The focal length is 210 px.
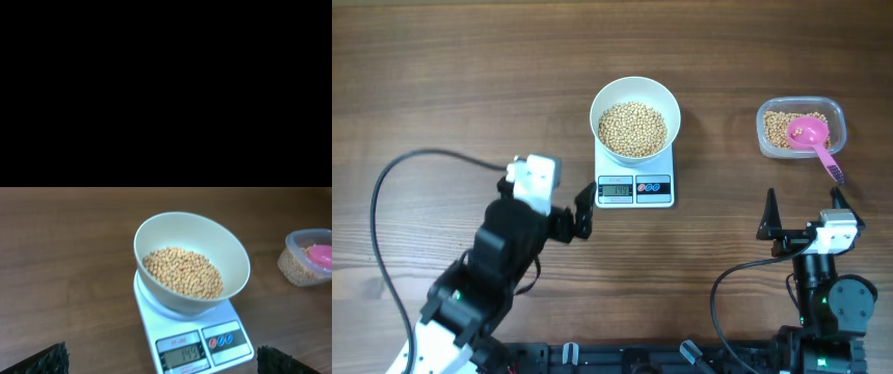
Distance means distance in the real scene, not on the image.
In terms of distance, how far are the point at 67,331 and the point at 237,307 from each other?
11.06 inches

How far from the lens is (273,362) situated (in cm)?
8.7

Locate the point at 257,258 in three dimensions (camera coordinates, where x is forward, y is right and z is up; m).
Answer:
(0.470, 0.211, 0.051)

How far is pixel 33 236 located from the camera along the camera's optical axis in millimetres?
380

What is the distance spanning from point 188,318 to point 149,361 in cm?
8.1

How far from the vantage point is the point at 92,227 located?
16.74 inches

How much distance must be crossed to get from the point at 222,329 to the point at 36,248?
0.346 m

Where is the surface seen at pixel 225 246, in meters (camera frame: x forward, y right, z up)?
(0.337, 0.098, 0.056)

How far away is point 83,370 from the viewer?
26.1cm

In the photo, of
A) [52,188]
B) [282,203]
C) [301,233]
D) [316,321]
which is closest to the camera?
[316,321]

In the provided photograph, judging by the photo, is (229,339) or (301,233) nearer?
(229,339)

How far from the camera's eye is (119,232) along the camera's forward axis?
17.01 inches

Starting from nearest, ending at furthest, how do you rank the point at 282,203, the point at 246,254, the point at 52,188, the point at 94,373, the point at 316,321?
the point at 94,373 → the point at 246,254 → the point at 316,321 → the point at 52,188 → the point at 282,203

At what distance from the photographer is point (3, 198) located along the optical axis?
16.78 inches

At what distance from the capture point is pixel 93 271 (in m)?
0.357

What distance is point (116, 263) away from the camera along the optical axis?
1.240 feet

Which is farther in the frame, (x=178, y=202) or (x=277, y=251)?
(x=178, y=202)

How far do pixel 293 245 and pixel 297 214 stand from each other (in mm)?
334

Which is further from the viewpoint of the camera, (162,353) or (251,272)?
(251,272)

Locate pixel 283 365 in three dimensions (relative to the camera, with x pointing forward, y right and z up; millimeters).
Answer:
(79, 46, -33)

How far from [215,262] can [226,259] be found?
0.021 meters

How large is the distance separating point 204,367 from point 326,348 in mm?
242

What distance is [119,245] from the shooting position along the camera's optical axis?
41.0 cm
